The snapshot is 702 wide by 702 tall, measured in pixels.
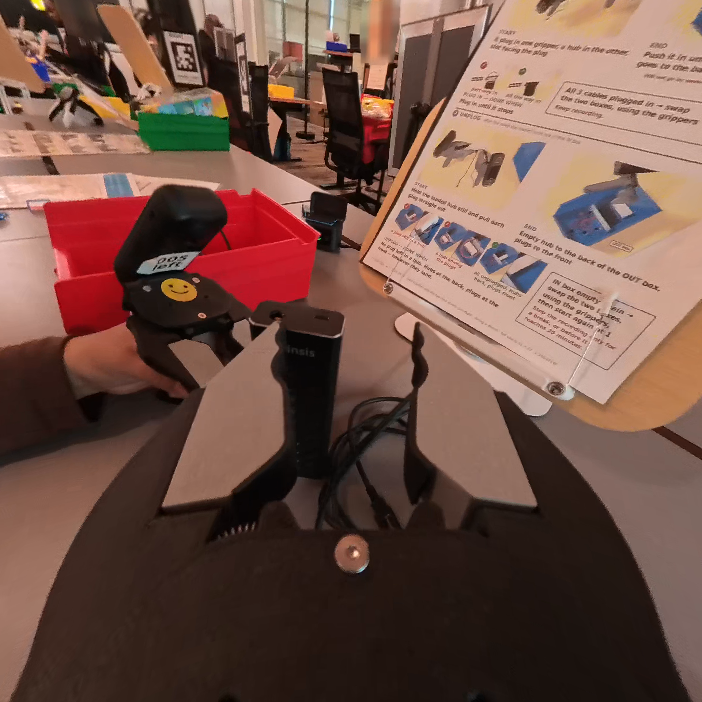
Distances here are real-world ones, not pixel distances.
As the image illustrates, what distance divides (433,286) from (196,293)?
0.234 metres

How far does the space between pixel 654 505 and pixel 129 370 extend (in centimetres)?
49.2

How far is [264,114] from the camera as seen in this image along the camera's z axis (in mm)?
2163

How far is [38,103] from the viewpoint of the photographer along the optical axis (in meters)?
1.283

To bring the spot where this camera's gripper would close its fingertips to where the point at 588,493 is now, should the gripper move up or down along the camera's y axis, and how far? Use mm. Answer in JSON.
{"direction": "down", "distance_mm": 45}

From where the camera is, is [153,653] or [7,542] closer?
[153,653]

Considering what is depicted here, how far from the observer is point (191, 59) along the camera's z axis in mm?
2159

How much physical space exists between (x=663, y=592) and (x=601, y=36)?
1.513 feet

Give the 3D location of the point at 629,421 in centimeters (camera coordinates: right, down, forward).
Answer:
(23.0, 5.8, 24.3)

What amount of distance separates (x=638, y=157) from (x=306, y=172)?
4.441 m

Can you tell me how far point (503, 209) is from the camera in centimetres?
29.2

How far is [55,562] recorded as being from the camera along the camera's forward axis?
0.202 metres

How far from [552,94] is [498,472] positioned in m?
0.366

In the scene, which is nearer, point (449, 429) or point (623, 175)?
point (449, 429)

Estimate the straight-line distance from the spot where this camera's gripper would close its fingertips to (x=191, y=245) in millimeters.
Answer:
146

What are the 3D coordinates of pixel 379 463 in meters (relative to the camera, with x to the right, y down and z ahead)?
(0.027, 0.108, 0.282)

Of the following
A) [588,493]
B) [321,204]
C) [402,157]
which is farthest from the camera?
[402,157]

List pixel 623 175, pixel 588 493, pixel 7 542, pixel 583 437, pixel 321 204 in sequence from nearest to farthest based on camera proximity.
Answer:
1. pixel 588 493
2. pixel 7 542
3. pixel 623 175
4. pixel 583 437
5. pixel 321 204

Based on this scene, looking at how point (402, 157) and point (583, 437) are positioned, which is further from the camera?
point (402, 157)

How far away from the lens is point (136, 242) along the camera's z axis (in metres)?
0.206

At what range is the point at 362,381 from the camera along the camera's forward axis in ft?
1.163

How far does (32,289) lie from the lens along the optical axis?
1.331ft

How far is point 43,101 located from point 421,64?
1.732 m

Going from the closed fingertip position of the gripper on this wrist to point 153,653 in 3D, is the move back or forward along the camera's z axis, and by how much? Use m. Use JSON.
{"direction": "back", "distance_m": 0.113}

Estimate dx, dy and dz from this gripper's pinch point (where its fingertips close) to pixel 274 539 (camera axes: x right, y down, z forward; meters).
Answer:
(-0.013, 0.047, -0.101)

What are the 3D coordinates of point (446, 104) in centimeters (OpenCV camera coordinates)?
(10.4, -27.0, 32.2)

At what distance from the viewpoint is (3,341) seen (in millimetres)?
335
